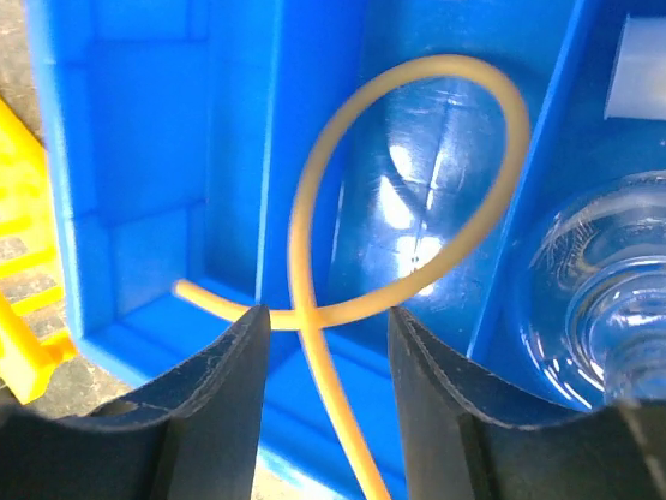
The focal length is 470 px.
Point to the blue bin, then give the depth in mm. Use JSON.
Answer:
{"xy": [133, 105], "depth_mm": 200}

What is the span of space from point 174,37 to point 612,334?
20.4cm

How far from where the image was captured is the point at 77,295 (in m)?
0.207

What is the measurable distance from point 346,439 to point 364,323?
0.077 meters

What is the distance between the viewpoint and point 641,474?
0.034 m

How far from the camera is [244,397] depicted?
0.106 metres

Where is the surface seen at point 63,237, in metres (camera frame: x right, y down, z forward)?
(-0.115, -0.005, 0.198)

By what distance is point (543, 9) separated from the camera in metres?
0.156

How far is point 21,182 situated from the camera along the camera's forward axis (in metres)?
0.329

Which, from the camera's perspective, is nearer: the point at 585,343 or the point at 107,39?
the point at 585,343

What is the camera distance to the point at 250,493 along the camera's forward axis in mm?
113

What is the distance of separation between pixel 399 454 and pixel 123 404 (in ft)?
0.423

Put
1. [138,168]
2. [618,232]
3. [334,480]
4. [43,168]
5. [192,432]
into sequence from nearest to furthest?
[192,432] → [618,232] → [334,480] → [138,168] → [43,168]

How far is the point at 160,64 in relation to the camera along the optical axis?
0.673ft

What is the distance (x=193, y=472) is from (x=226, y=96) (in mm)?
200

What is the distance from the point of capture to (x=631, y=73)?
12.7 cm

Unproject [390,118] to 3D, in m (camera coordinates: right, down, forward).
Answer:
(0.024, -0.055, 0.195)

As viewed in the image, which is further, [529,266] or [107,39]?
[107,39]
